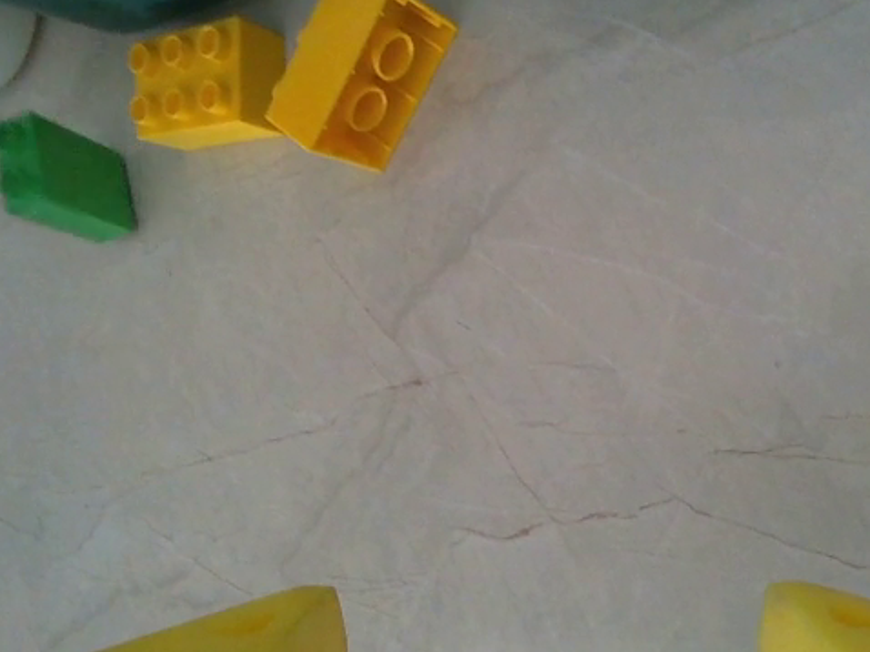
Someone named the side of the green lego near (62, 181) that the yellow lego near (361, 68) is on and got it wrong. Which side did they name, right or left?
left
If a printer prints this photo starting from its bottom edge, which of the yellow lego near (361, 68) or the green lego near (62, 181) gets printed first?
the green lego
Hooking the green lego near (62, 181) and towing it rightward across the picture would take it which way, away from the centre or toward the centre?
toward the centre
